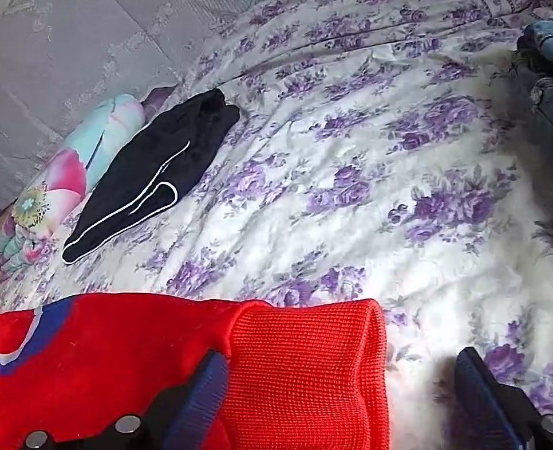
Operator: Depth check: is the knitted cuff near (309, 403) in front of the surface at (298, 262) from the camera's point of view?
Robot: yes
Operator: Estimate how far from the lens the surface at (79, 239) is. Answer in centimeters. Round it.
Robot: roughly 42 cm
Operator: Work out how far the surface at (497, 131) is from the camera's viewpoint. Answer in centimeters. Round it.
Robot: roughly 17 cm
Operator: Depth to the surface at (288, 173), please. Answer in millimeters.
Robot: roughly 261 mm
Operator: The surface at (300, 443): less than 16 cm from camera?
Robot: yes
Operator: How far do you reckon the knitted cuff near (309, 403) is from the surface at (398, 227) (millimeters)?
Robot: roughly 97 mm
